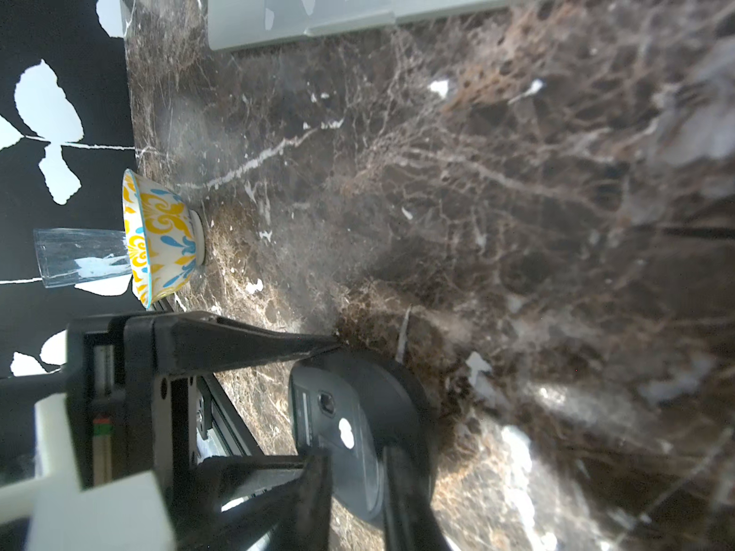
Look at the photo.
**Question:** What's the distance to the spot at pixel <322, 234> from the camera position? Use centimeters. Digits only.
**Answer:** 16.3

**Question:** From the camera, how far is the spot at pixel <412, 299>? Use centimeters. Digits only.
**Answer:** 12.5

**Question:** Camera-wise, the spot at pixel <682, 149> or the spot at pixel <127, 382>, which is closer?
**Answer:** spot at pixel <682, 149>

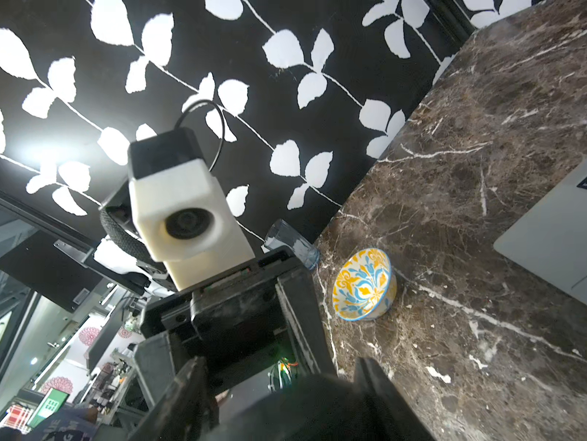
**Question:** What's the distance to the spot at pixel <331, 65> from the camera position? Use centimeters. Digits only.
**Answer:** 64.6

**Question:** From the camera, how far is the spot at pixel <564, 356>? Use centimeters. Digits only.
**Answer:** 23.3

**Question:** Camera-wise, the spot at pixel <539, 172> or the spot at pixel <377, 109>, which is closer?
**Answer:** spot at pixel <539, 172>

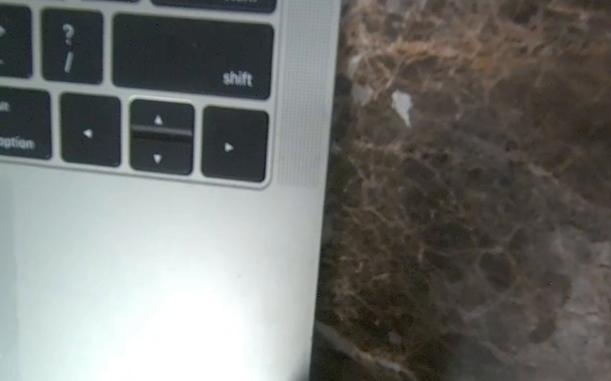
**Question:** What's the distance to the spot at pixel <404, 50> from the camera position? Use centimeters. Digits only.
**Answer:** 9.3

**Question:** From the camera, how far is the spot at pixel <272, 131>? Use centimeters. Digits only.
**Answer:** 9.3

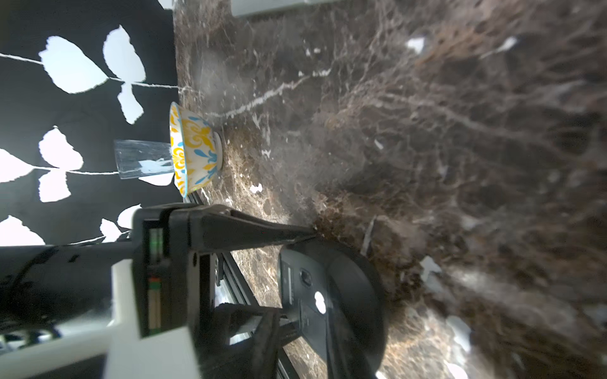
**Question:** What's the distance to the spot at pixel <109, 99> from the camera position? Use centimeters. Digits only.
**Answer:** 50.3

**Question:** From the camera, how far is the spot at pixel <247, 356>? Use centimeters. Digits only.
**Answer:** 6.5

